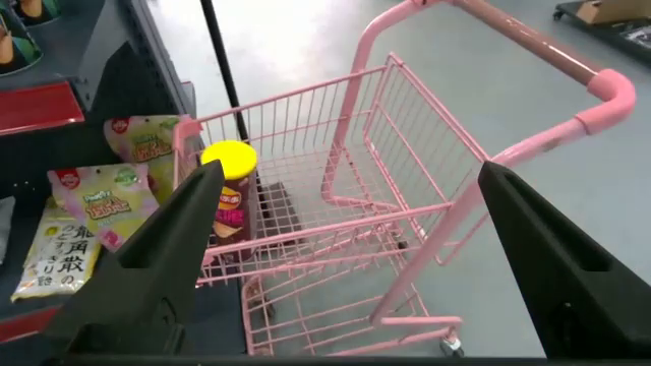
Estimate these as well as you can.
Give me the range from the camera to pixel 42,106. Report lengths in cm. Its depth is about 35.9 cm.
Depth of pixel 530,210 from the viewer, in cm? About 9.8 cm.
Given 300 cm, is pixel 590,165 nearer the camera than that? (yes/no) Yes
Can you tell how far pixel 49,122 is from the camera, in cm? I'd say 36.5 cm.
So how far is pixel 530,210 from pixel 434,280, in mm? They're about 1136 mm apart.
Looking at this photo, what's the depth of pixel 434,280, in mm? Estimated at 1142 mm.
